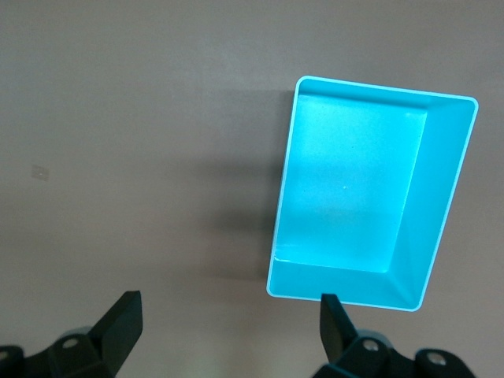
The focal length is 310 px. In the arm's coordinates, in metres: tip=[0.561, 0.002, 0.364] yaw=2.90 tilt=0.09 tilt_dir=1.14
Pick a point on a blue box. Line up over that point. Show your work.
Blue box: at (375, 153)
Where the gripper would land: (249, 180)
Gap right in the picture ≈ 0.212 m
Gap up in the picture ≈ 0.044 m
Picture right, in the arm's axes = (cos(yaw), sin(yaw)) = (cos(2.90), sin(2.90)) = (-0.971, 0.239)
Picture up, in the arm's axes = (-sin(yaw), cos(yaw)) = (-0.239, -0.971)
Move = gap right × picture right + gap up × picture up = 0.212 × (-0.971, 0.239) + 0.044 × (-0.239, -0.971) = (-0.216, 0.008) m
New position = tip + move = (0.561, 0.002) + (-0.216, 0.008) = (0.345, 0.010) m
Length of the move = √((-0.216)² + 0.008²) = 0.216 m
Lined up before moving (within 0.02 m)? 0.216 ≥ 0.02, so no
